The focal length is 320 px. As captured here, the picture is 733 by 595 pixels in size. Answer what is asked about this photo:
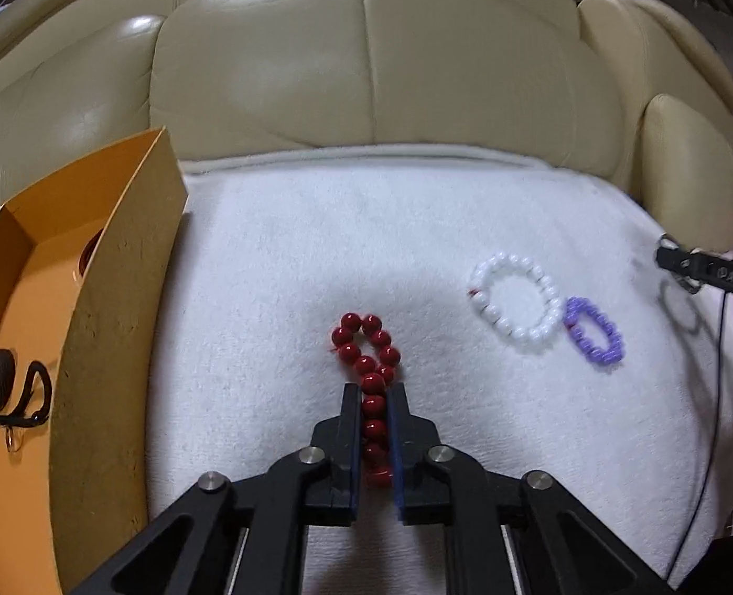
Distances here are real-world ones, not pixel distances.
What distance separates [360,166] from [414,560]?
0.28 meters

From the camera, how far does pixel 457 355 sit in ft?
0.48

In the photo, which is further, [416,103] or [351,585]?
[416,103]

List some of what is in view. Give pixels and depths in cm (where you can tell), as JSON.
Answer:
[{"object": "red bead bracelet", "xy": [369, 360]}, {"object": "white bead bracelet", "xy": [516, 302]}, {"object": "small purple bead bracelet", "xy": [593, 337]}, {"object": "orange box", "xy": [18, 318]}, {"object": "white towel", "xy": [317, 265], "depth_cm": 18.0}]

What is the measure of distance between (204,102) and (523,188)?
1.071 feet

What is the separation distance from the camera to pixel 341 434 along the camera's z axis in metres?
0.09

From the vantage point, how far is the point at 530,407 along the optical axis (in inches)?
5.21

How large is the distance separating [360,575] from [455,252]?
181mm

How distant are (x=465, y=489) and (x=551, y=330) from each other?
0.13 metres

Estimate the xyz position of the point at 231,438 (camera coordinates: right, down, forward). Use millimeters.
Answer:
(-56, 58, 116)

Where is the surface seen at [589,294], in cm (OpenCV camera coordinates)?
(15.7, -0.4, 18.8)

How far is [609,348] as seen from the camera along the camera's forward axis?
0.516ft

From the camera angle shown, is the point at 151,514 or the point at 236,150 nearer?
the point at 151,514

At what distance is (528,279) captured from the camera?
0.613ft

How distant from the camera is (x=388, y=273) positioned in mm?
179

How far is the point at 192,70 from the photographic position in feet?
0.78

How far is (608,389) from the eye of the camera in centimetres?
14.1

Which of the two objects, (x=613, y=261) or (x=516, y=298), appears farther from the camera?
(x=613, y=261)
